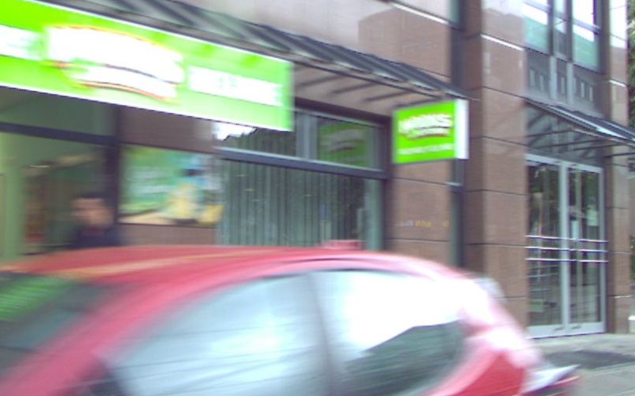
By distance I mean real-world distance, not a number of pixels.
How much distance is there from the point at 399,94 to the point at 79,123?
3.63m

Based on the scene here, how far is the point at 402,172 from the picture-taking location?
9.08 m

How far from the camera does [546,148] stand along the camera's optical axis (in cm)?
1172

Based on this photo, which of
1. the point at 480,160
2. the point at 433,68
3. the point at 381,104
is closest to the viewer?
the point at 381,104

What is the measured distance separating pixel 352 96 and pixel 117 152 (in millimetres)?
2952

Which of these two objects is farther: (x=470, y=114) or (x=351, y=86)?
(x=470, y=114)

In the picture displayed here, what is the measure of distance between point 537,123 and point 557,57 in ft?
3.71

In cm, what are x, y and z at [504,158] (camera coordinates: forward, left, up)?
(1064, -237, 49)

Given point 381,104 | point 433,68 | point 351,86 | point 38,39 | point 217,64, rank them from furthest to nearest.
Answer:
point 433,68
point 381,104
point 351,86
point 217,64
point 38,39

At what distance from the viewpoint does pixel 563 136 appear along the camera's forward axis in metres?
12.0

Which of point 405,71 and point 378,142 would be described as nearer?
point 405,71

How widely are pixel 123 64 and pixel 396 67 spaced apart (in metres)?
3.02

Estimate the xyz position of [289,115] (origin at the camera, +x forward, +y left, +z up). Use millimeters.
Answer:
(8471, 326, 854)

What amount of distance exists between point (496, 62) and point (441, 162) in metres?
1.83

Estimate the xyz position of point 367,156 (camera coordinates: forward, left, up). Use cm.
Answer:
(938, -55, 46)

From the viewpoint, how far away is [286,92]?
781 cm

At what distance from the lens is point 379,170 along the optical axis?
895 centimetres

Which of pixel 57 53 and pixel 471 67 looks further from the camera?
pixel 471 67

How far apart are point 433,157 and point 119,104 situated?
4002mm

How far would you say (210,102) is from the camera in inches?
247

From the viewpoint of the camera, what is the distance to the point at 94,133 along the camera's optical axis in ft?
20.5

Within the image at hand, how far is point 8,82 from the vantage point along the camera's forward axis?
5.02 m

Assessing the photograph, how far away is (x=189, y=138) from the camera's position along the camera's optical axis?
22.6ft
